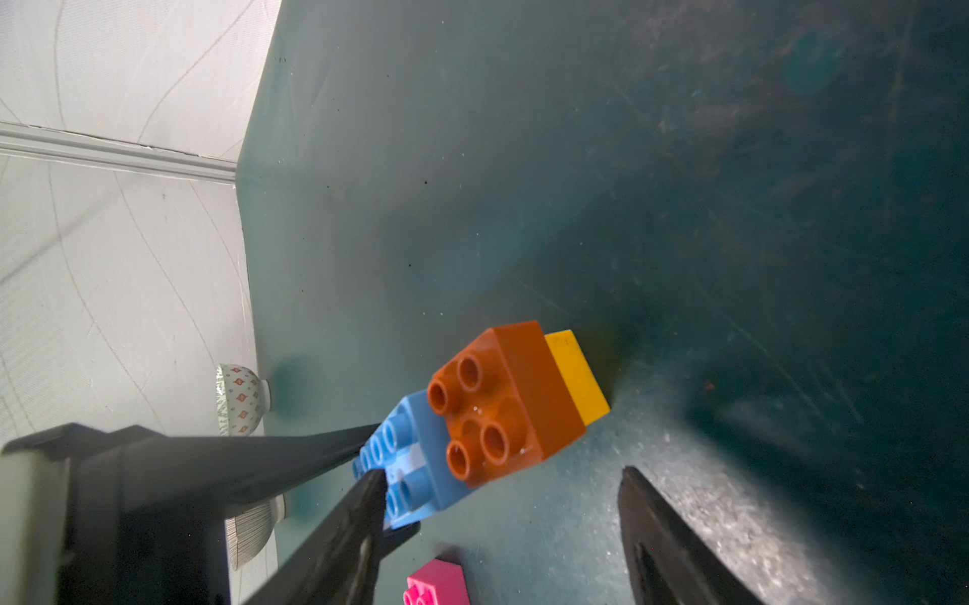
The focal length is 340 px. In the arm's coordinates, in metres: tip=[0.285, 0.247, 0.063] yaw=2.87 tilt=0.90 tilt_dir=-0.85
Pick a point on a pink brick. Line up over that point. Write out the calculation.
Pink brick: at (438, 581)
Where the gripper would land: (591, 437)
Offset right in the picture ≈ -0.082 m
Offset up in the picture ≈ -0.094 m
Picture right, in the arm's axes = (cos(yaw), sin(yaw)) = (cos(2.87), sin(2.87)) = (-0.963, 0.268)
Picture up, in the arm's axes = (-sin(yaw), cos(yaw)) = (-0.268, -0.963)
Move = offset right · picture right + offset up · picture up = -0.082 · (-0.963, 0.268) + (-0.094) · (-0.268, -0.963) = (0.104, 0.069) m
New position = tip + move = (0.285, 0.247) + (0.104, 0.069) = (0.389, 0.316) m
Length of the move = √(0.104² + 0.069²) = 0.125 m
Already lined up (within 0.02 m)? 0.125 ≥ 0.02, so no
